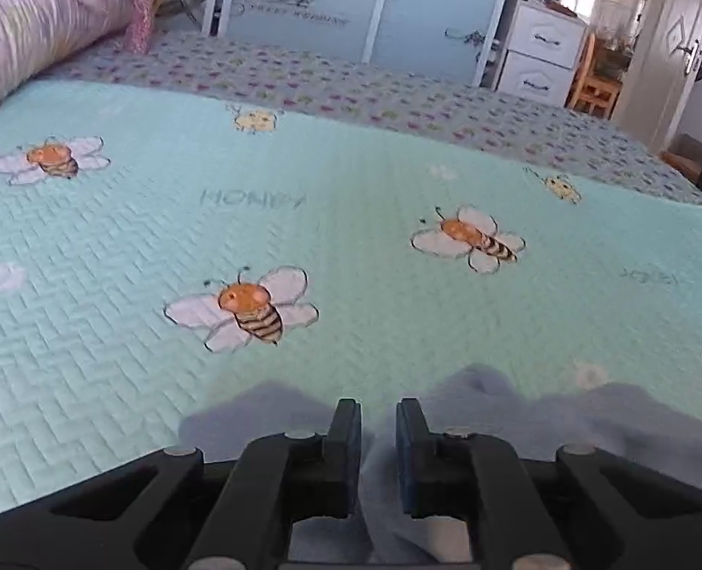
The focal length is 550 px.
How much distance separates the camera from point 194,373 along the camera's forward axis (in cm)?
40.0

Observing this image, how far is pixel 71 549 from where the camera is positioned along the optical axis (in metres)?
0.059

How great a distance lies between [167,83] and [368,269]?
71.0cm

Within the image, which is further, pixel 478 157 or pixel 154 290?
pixel 478 157

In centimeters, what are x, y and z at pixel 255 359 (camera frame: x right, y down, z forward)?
(-7.5, 5.9, 42.7)

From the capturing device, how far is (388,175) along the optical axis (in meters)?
0.805

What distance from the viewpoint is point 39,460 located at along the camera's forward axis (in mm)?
298

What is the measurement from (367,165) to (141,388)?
0.541 meters

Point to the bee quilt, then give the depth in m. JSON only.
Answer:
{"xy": [313, 191], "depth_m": 0.706}

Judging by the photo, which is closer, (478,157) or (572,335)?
(572,335)

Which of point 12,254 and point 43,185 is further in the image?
point 43,185

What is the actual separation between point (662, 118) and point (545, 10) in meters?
0.885

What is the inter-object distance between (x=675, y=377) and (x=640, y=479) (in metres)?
0.529

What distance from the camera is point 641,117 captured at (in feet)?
8.995

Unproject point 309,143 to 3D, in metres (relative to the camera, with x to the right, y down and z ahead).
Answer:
(-0.066, -0.222, 0.847)

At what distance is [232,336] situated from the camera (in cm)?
44.5

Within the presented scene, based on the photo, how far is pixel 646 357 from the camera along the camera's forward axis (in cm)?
53.4

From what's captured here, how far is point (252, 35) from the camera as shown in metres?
2.270
